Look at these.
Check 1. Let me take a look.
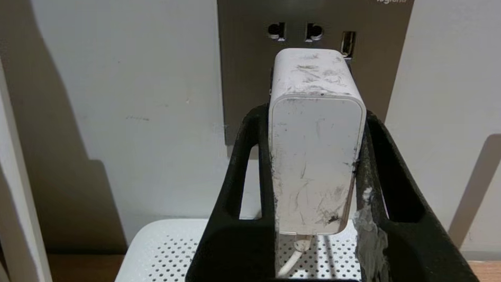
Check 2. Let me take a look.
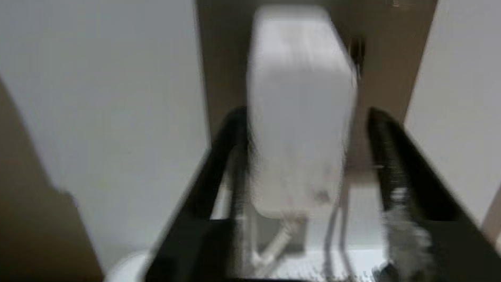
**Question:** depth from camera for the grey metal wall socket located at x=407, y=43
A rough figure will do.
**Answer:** approx. 142 mm

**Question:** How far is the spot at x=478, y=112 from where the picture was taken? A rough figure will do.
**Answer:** approx. 162 mm

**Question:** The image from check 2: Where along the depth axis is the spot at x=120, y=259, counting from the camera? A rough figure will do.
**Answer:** approx. 222 mm

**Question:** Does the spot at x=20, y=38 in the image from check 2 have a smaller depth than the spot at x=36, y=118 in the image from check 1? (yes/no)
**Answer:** yes

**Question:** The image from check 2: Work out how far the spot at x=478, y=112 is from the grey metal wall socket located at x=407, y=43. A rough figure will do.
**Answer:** approx. 57 mm

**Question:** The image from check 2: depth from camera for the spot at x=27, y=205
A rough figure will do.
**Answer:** approx. 200 mm

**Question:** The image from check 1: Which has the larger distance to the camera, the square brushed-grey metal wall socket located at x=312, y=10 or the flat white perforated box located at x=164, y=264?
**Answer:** the flat white perforated box

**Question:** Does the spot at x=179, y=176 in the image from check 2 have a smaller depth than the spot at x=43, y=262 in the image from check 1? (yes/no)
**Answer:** no

